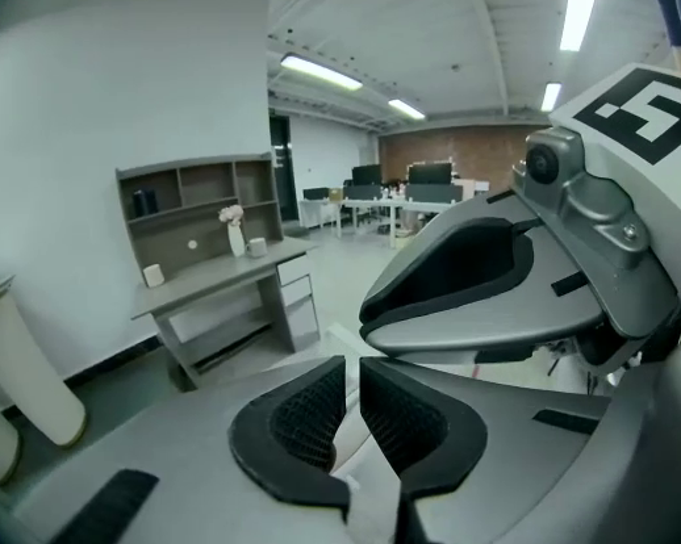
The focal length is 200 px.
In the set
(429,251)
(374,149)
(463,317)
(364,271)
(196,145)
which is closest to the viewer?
(463,317)

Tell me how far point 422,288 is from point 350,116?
5486mm

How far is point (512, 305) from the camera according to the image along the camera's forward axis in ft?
0.179

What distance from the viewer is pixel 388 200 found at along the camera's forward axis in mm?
2833

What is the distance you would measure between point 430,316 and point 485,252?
6.1cm

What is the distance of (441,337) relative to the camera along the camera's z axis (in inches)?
2.64

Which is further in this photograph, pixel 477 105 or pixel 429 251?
pixel 477 105

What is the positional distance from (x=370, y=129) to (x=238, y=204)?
5.432 meters

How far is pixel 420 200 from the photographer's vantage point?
2484 millimetres

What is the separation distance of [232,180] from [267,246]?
46.0 cm

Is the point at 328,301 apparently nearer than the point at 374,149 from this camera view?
Yes

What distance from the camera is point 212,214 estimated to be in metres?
1.073

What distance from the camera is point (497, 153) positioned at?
3423 mm

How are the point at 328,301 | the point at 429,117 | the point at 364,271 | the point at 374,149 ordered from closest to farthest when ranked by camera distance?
the point at 328,301 < the point at 364,271 < the point at 429,117 < the point at 374,149

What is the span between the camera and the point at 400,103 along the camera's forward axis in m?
2.782

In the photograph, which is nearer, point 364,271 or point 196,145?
point 196,145

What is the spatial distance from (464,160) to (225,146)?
205.81 inches

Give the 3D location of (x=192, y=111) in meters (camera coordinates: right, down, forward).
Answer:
(-0.857, -0.903, 0.782)

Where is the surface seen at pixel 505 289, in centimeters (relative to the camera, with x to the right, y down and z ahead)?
(5.9, 0.7, 5.9)

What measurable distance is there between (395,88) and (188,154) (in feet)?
12.484

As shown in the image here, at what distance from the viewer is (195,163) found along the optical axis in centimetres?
84.6

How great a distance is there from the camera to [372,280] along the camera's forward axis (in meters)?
2.234

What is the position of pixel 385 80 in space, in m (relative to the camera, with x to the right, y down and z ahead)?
(0.745, -3.259, 2.494)
